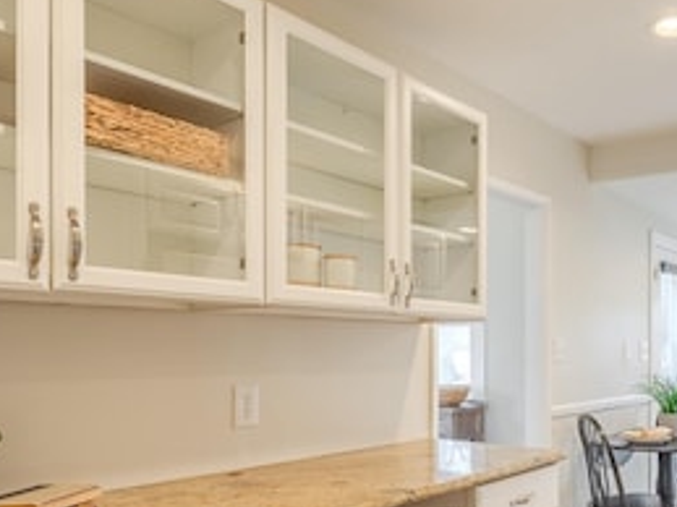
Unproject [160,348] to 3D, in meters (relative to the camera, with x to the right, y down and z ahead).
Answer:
(-0.44, 0.27, 1.99)

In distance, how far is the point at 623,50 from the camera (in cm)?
259

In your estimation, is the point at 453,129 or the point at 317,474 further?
the point at 453,129

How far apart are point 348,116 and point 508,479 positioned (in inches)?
47.1

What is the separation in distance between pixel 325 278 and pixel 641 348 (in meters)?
3.01

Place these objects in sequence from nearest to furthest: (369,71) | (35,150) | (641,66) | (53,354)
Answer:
1. (35,150)
2. (53,354)
3. (369,71)
4. (641,66)

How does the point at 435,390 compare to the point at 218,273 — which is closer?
the point at 218,273

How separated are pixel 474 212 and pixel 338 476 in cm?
108

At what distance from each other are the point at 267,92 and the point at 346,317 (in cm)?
75

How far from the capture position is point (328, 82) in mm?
2145

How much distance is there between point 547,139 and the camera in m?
3.46

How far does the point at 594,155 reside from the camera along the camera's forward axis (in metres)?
3.73

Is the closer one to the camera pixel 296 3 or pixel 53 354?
pixel 53 354

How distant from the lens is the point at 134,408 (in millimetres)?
1912

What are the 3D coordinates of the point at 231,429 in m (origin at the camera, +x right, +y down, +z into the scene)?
(-0.29, 0.53, 2.09)

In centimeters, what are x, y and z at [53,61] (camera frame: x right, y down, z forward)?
(-51, -35, 158)

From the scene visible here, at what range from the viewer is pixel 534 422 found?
10.6ft

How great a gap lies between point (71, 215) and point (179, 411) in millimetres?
678

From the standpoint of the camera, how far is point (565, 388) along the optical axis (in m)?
3.42

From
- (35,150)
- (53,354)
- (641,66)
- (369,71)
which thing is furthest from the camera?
(641,66)

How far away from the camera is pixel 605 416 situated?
3715 mm

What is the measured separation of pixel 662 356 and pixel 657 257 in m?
0.80

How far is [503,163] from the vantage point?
317 centimetres
